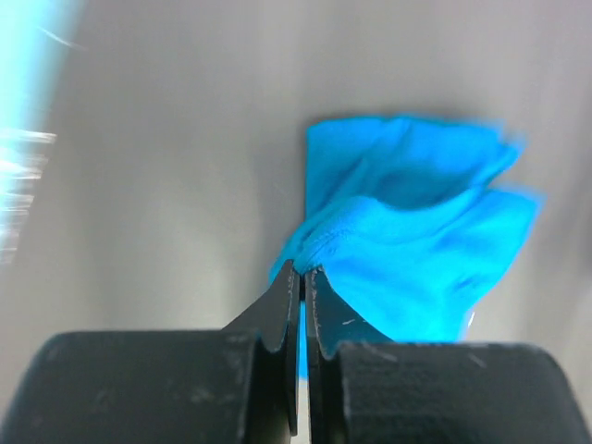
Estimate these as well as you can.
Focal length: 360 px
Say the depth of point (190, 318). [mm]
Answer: It's roughly 277 mm from the lens.
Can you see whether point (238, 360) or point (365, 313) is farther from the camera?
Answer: That's point (365, 313).
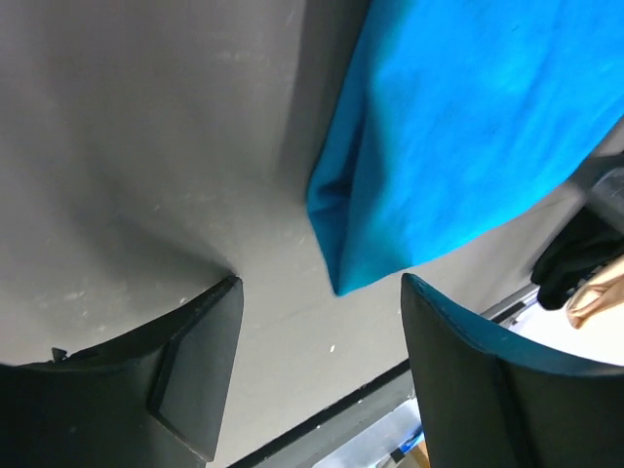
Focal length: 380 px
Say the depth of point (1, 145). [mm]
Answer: It's roughly 77 mm from the lens.
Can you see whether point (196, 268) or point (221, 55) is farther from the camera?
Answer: That's point (196, 268).
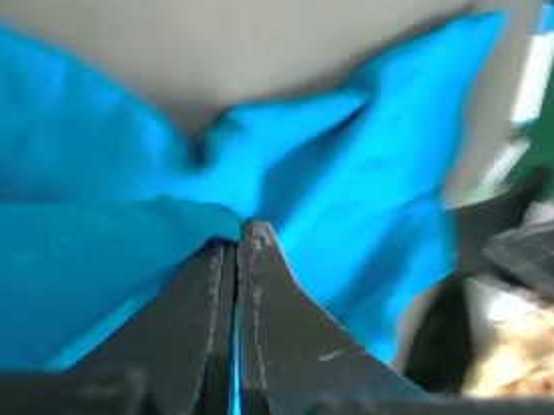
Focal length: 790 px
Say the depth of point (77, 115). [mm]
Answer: It's roughly 196 mm from the lens.
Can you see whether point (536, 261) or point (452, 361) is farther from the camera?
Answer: That's point (452, 361).
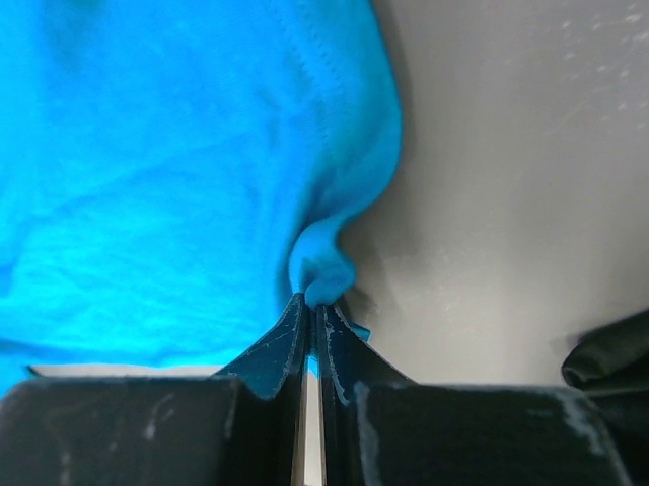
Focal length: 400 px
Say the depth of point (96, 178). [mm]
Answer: It's roughly 152 mm from the lens.
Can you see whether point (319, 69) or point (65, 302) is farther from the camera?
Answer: That's point (65, 302).
